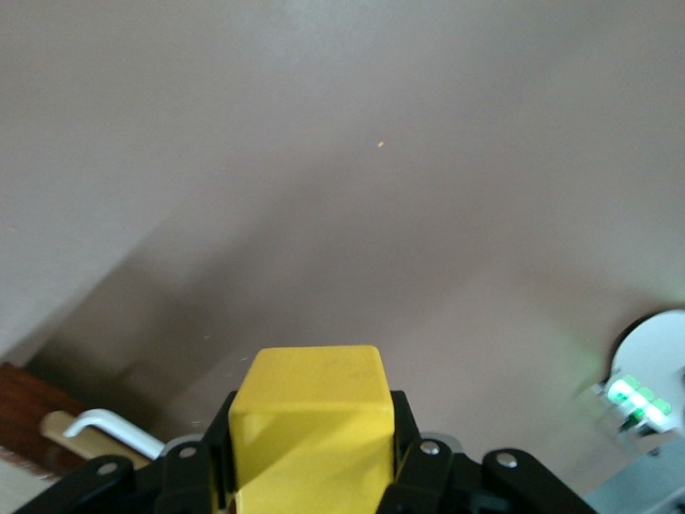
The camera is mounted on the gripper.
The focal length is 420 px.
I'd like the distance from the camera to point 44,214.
Point 44,214 sits about 0.437m away.
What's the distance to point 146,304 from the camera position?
About 0.489m.
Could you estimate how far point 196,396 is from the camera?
0.546m from the camera.
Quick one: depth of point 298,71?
0.420m from the camera.
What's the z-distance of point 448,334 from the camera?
It's roughly 0.564m from the lens.
